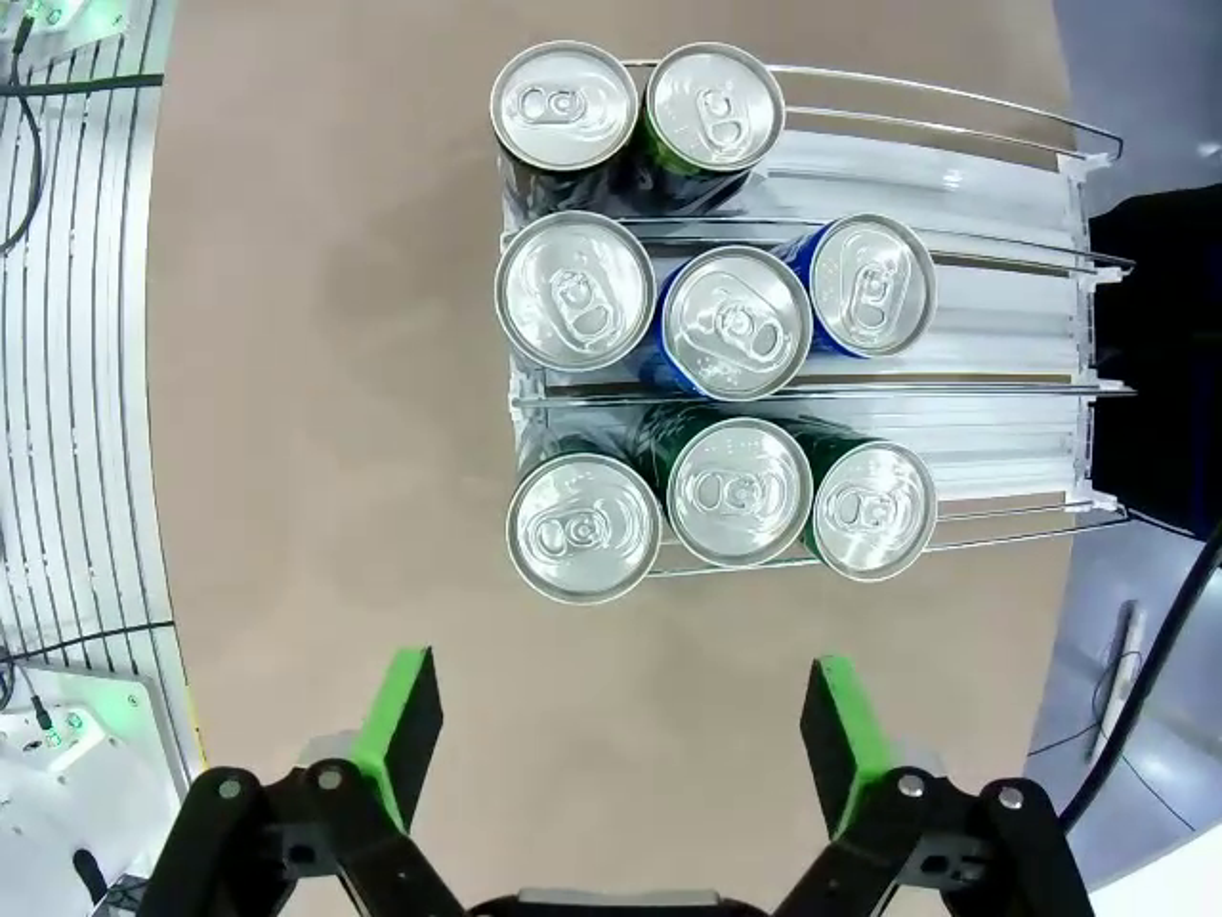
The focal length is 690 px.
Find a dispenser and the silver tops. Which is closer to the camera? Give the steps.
Dispenser: pixel (993, 134), depth ~ 34.9 cm
Silver tops: pixel (736, 321), depth ~ 21.8 cm
Compare the depths: 21.8 < 34.9
Answer: silver tops
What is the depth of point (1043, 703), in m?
1.49
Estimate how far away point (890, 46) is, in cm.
33.6
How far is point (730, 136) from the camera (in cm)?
22.3
